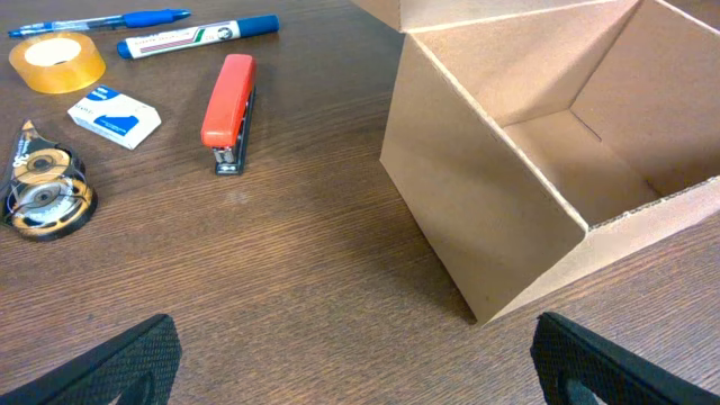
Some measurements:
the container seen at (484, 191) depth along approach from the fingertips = 3.2 in
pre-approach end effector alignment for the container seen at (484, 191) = right: 2.2 in; up: 0.2 in
